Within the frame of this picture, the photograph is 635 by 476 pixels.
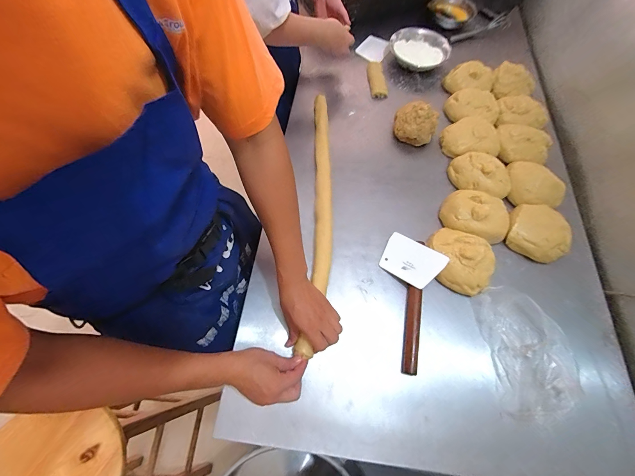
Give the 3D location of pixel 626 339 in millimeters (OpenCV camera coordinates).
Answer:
(624, 205, 572)

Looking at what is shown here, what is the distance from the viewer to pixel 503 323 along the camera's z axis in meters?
0.565

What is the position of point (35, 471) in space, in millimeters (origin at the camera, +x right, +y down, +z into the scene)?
(-526, 435, 527)

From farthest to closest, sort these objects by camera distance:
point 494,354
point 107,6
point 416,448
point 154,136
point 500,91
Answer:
1. point 500,91
2. point 494,354
3. point 416,448
4. point 154,136
5. point 107,6

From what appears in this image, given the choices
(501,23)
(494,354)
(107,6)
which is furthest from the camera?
(501,23)

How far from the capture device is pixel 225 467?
3.553ft

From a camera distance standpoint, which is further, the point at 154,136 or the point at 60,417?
the point at 60,417

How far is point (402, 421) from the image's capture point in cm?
51.3

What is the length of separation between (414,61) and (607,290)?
80.4cm

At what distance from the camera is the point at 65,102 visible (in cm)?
19.0

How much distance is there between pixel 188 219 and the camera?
1.240ft

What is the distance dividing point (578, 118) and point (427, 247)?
2.728ft

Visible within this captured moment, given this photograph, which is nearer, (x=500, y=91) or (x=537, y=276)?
(x=537, y=276)

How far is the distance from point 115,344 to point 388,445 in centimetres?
46.7

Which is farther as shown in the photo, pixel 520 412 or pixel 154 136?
pixel 520 412

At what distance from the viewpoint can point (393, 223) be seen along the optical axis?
67.0 centimetres

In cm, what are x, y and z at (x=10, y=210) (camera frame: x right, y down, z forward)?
(-19.6, -1.8, 18.1)

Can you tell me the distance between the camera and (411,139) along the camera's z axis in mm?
763

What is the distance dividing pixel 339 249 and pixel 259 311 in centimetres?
22.3

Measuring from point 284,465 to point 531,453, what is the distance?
0.709m

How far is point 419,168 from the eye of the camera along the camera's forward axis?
741 millimetres

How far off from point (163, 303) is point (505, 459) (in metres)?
0.640

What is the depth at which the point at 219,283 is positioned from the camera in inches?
20.86
